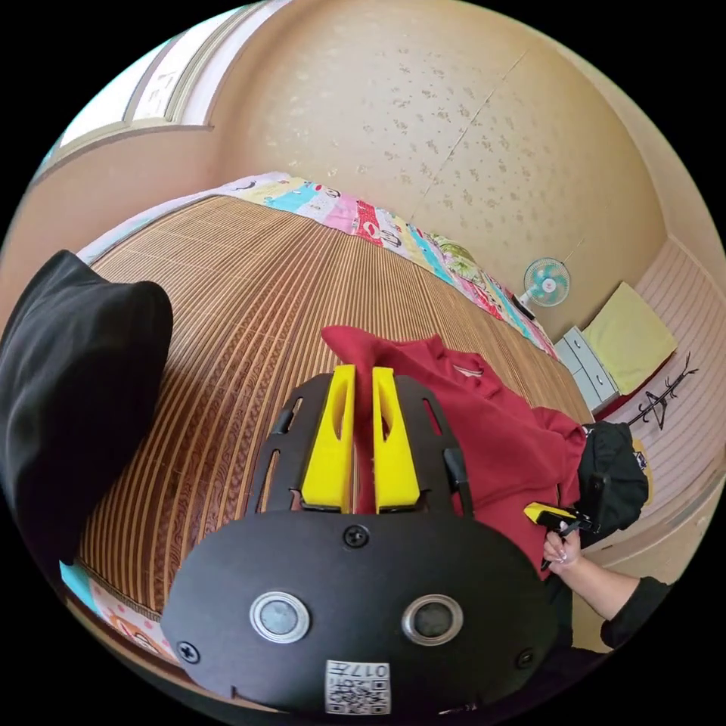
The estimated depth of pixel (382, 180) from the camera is 1.107 meters.
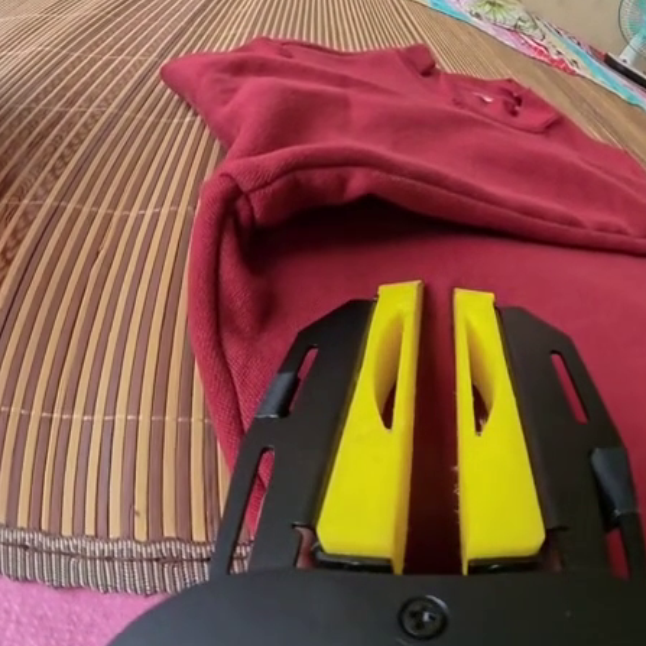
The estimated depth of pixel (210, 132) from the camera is 0.258 meters.
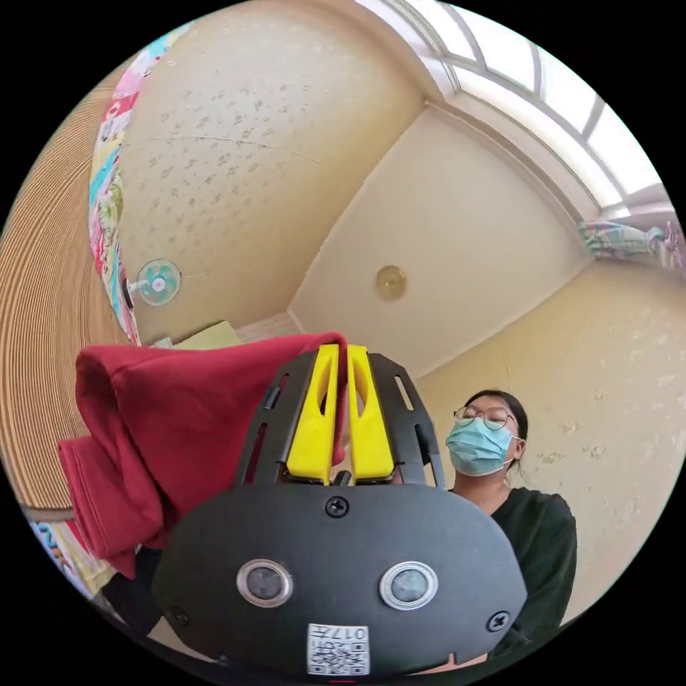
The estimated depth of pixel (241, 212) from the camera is 1.609 meters.
